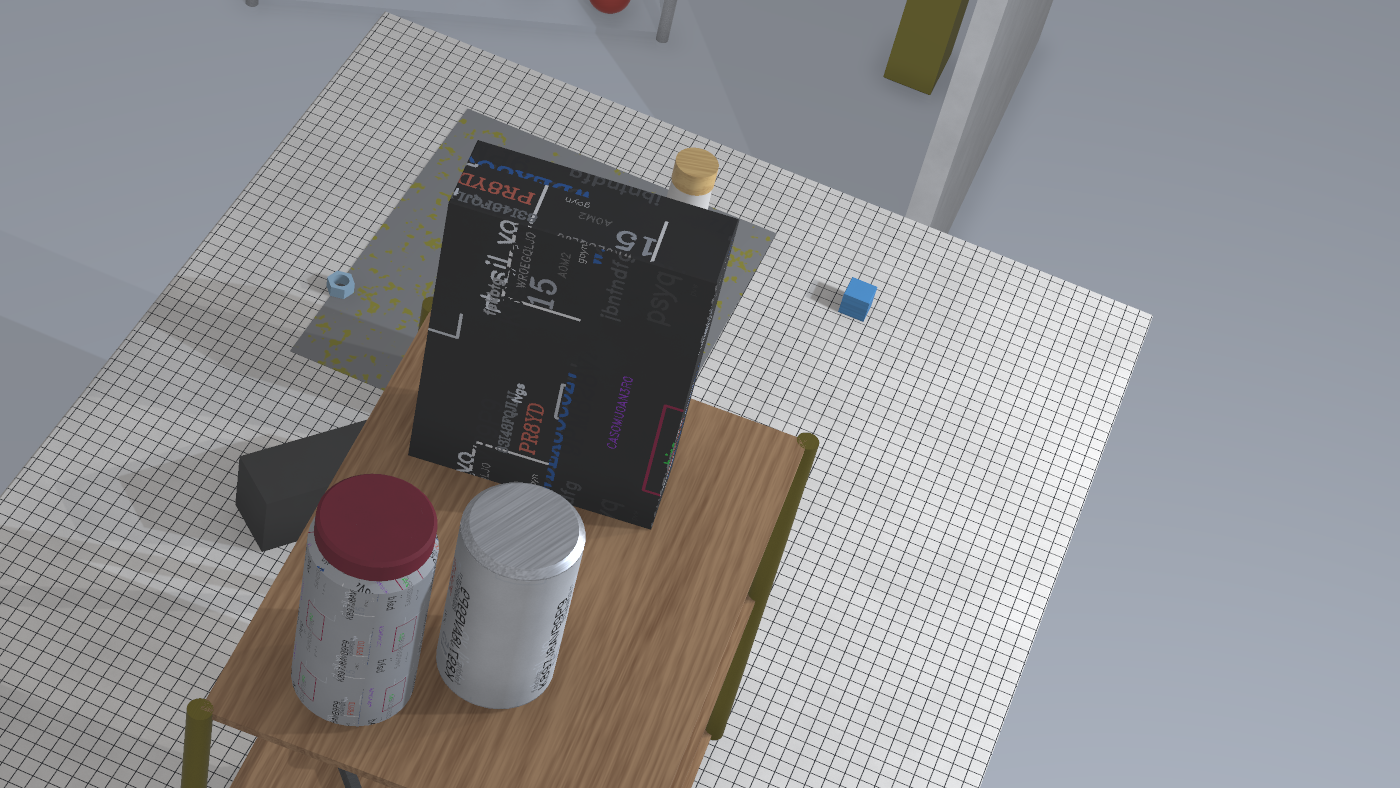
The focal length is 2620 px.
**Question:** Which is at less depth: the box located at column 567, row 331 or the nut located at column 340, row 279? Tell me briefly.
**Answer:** The box.

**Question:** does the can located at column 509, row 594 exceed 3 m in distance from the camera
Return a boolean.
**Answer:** false

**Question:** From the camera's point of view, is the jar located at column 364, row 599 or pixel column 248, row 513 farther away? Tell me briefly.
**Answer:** Pixel column 248, row 513 sits farther back.

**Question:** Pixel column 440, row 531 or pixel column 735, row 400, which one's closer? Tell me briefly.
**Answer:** The closer one is pixel column 440, row 531.

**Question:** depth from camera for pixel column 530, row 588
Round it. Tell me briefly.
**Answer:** About 1.4 m.

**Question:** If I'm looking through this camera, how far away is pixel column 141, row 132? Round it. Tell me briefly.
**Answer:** It's roughly 3.5 m from the lens.

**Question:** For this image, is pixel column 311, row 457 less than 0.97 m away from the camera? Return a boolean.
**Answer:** false

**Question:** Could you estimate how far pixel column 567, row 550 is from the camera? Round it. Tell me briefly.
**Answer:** 1.4 m from the camera.

